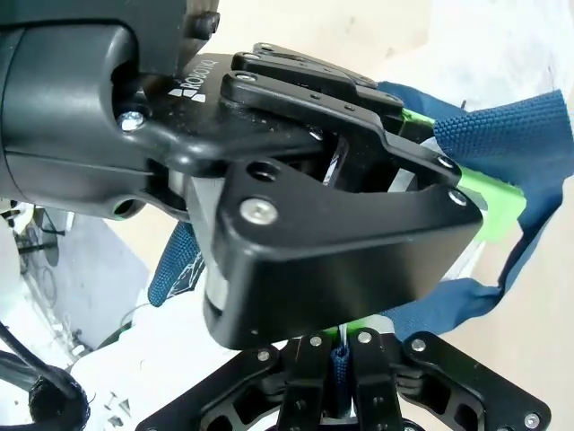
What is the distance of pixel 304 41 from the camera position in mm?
356

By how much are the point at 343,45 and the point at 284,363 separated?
0.356 metres

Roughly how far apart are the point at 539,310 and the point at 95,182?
15.27 inches

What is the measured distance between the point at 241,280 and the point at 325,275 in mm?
18

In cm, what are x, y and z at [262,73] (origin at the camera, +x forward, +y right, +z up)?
(11.0, -1.1, 5.4)

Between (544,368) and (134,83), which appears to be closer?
(134,83)

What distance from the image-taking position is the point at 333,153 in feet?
0.318

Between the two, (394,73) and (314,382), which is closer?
(314,382)

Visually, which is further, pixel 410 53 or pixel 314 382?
pixel 410 53

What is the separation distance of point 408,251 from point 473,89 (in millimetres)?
311

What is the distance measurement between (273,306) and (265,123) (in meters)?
0.049

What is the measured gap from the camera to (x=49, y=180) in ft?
0.254

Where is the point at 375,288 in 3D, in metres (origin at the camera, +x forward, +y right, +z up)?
(0.081, 0.022, -0.017)

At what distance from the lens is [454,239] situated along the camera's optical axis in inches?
3.29

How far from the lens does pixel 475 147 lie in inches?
4.63

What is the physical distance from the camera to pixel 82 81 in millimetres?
63

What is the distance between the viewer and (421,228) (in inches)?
2.97

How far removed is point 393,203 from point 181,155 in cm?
5.3

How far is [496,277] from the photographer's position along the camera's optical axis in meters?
0.289

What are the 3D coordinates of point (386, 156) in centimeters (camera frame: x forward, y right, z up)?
(9.7, 2.9, 2.0)

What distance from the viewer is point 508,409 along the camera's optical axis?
0.198 ft
